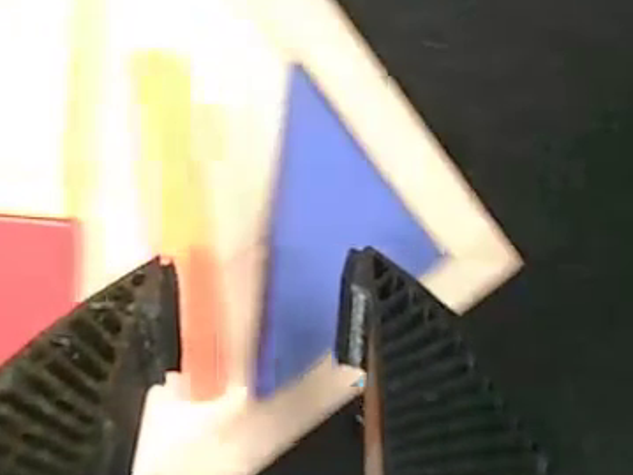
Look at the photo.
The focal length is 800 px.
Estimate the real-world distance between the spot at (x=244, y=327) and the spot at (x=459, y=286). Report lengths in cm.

Around 4.5 centimeters

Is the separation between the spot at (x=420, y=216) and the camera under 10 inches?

Yes

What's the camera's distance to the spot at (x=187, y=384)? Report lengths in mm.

Around 164 millimeters

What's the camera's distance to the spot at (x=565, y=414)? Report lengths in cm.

Around 18.9 centimeters

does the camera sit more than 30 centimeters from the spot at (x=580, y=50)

No

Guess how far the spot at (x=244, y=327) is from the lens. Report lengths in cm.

Around 16.3 centimeters

